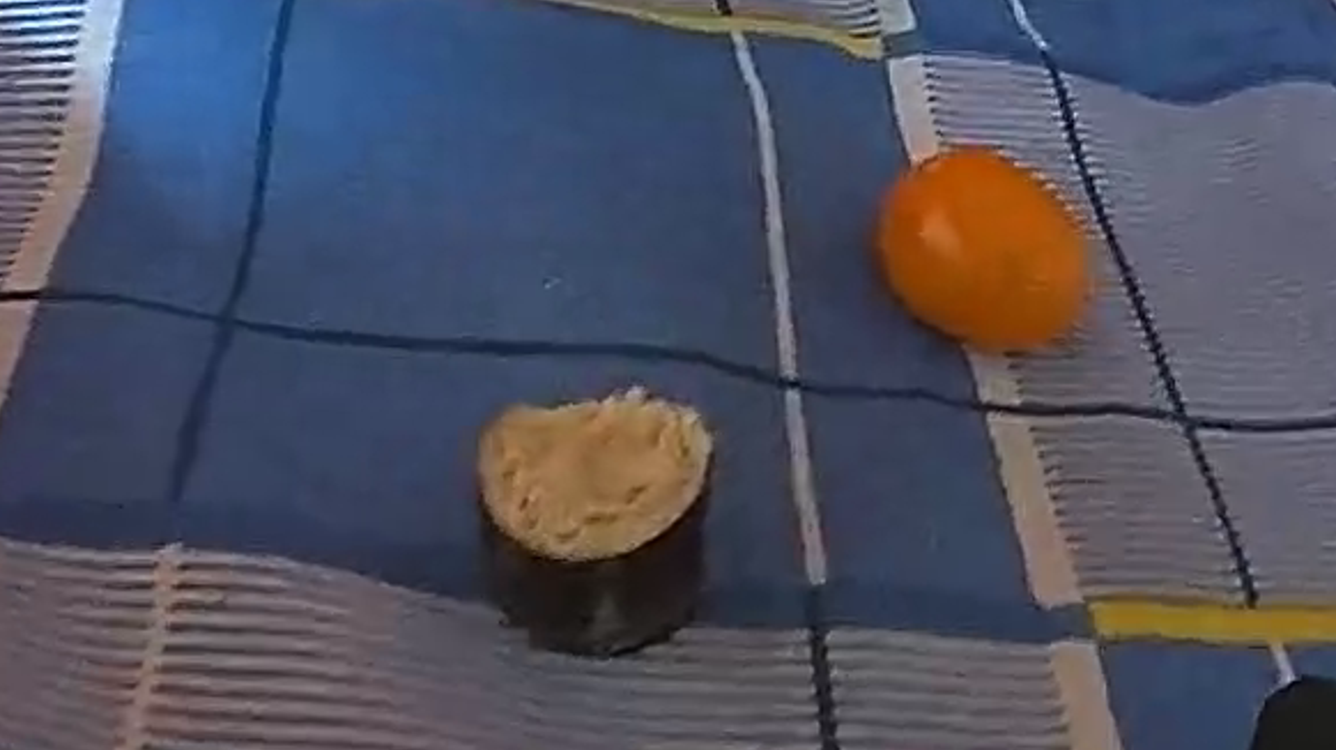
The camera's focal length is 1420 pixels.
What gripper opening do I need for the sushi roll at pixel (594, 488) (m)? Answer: 0.029 m
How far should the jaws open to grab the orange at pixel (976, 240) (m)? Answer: 0.040 m
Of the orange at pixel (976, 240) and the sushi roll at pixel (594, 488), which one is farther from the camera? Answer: the orange
